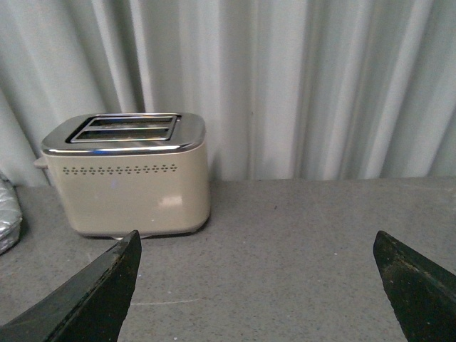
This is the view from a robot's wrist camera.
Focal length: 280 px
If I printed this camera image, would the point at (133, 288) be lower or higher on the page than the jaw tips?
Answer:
Lower.
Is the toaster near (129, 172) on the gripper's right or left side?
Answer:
Left.
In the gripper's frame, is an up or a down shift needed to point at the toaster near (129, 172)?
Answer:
Down.
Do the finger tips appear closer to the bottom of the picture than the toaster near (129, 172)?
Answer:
Yes.
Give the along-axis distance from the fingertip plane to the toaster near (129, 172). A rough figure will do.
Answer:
12 in.
